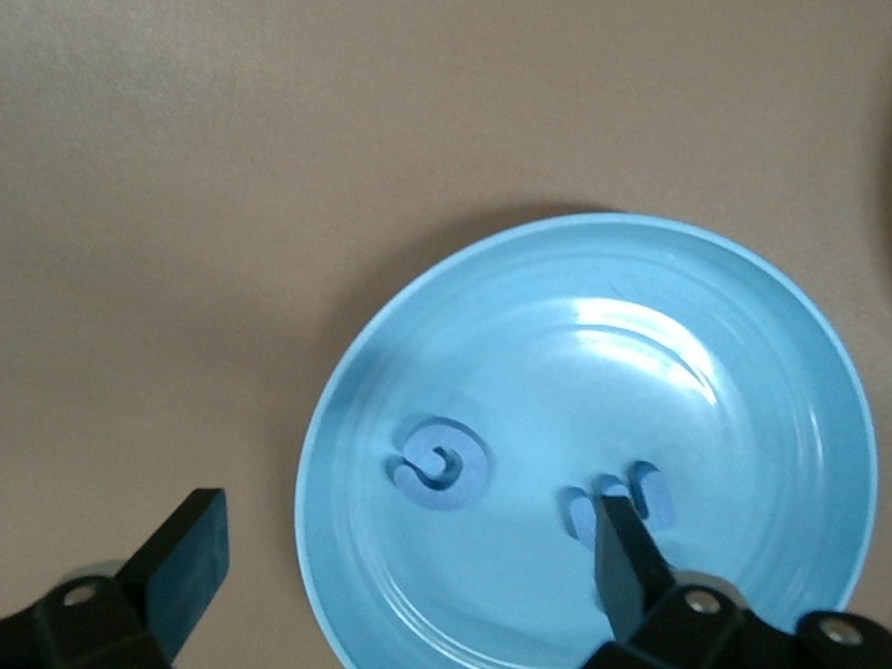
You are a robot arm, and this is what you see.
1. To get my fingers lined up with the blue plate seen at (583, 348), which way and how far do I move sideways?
Probably 5.6 cm to the right.
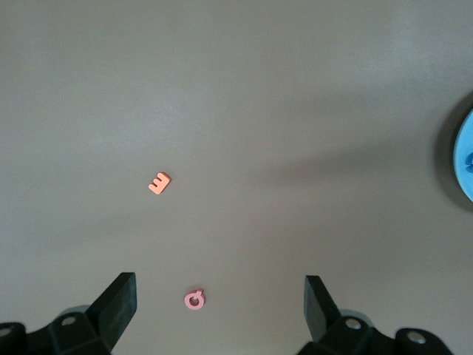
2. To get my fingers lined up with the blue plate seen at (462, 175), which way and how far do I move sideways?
Probably 32.4 cm to the right.
